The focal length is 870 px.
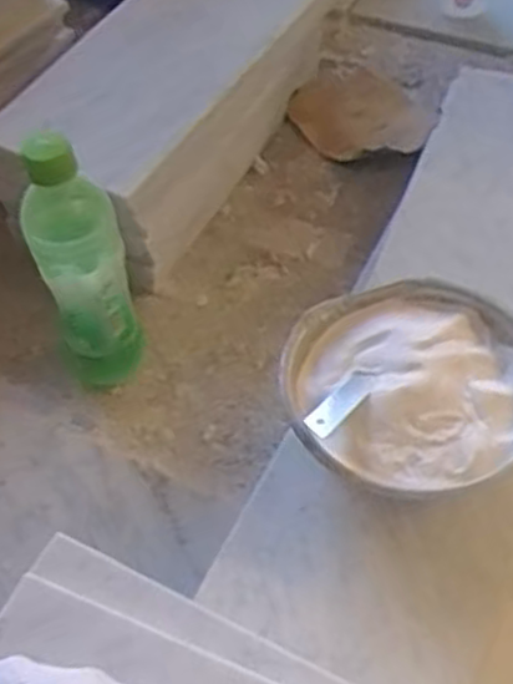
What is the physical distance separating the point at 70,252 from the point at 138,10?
0.301m

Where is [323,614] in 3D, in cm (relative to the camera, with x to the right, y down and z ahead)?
(3.6, 14.8, 46.2)

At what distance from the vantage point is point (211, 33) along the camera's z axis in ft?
2.410

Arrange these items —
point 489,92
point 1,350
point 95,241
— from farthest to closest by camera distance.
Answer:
point 489,92, point 1,350, point 95,241

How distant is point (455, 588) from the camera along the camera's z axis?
46.6 cm

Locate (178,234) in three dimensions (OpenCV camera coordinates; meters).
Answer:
(-0.065, -0.088, 0.731)

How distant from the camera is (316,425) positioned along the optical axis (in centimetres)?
46.3

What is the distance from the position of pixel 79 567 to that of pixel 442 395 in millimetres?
217

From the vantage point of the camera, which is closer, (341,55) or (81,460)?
(81,460)

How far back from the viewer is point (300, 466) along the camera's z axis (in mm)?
518

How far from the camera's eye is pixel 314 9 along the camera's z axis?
29.87 inches

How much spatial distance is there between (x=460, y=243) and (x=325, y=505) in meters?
0.276

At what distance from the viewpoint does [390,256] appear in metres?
0.698

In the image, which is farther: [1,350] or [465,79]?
[465,79]

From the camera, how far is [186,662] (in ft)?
1.223

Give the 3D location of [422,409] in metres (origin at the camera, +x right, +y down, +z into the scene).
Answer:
(0.091, 0.037, 0.479)

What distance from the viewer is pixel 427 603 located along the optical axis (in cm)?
46.2

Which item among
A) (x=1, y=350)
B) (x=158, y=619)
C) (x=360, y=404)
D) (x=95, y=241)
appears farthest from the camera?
(x=1, y=350)

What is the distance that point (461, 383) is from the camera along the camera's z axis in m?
0.491

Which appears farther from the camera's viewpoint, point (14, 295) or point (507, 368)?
point (14, 295)

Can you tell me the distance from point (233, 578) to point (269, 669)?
10.6 centimetres

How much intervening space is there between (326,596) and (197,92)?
406mm

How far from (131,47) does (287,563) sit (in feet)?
1.488
